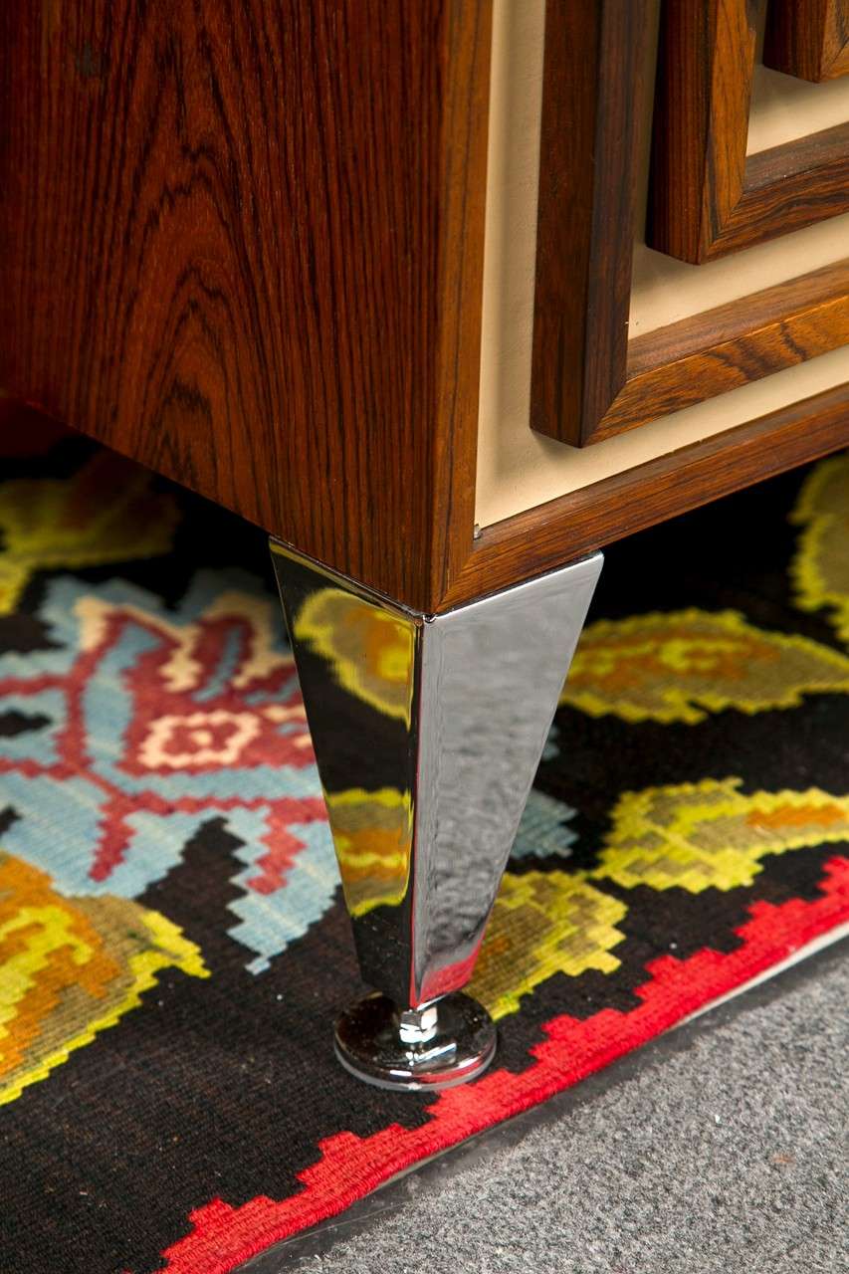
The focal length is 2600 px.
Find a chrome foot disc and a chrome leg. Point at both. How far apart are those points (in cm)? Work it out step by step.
Chrome foot disc: at (416, 1042), depth ≈ 83.9 cm
Chrome leg: at (425, 790), depth ≈ 76.5 cm
Offset in the image plane ≈ 8.6 cm
Depth offset = 83.9 − 76.5 = 7.4 cm
Straight-line distance = √(offset in the image plane² + depth offset²) = √(8.6² + 7.4²) = 11.3 cm
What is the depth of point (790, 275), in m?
0.783
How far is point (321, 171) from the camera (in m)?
0.712
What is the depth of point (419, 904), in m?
0.789
